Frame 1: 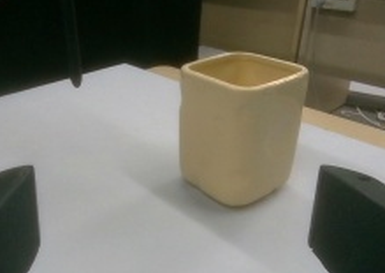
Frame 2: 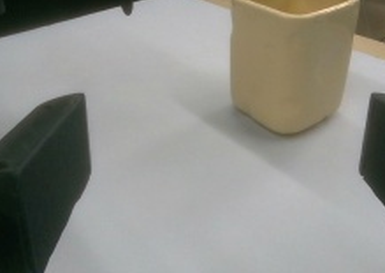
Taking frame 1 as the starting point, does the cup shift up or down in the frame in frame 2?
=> up
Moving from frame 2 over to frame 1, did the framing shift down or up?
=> up
